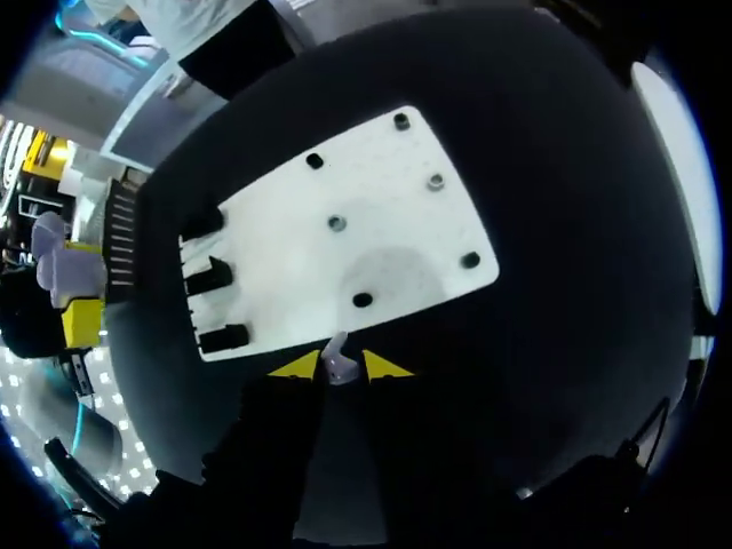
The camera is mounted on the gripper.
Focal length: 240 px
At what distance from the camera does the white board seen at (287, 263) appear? Around 195 mm.
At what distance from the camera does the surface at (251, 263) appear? Around 207 mm.
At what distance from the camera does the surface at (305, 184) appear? Around 196 mm.
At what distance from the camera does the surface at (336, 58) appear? Around 208 mm.
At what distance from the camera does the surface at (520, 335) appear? Around 141 mm.
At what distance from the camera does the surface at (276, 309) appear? Around 197 mm.
